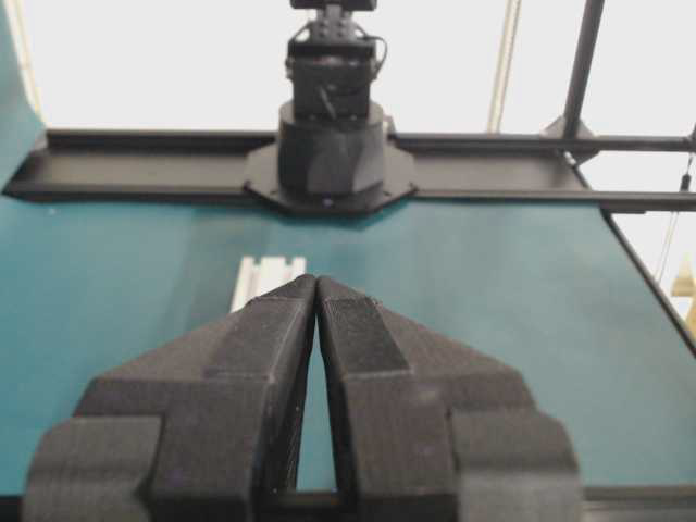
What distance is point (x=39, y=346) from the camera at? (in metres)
0.583

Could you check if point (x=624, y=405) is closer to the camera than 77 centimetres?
Yes

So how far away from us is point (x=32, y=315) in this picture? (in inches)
24.4

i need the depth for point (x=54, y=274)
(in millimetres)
678

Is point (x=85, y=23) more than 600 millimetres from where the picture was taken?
Yes

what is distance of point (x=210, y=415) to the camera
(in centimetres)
9.0

